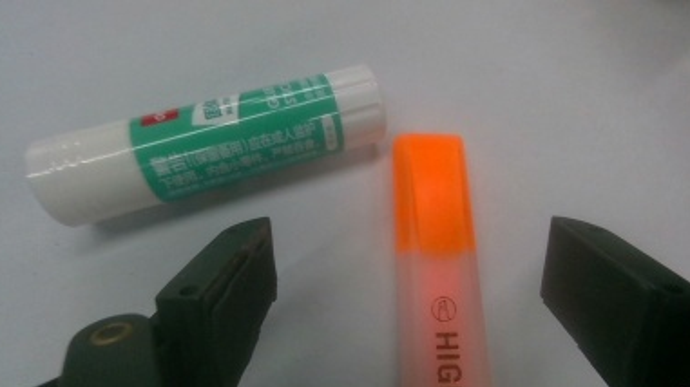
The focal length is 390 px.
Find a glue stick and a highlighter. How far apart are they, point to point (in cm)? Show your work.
Glue stick: pixel (205, 145), depth ~ 11.0 cm
Highlighter: pixel (437, 272), depth ~ 11.5 cm
Offset in the image plane ~ 7.5 cm
Depth offset = 11.5 - 11.0 = 0.5 cm
Straight-line distance = sqrt(offset in the image plane**2 + depth offset**2) = sqrt(7.5**2 + 0.5**2) = 7.5 cm
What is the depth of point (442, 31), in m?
0.16
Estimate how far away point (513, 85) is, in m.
0.15
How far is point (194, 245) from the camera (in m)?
0.12
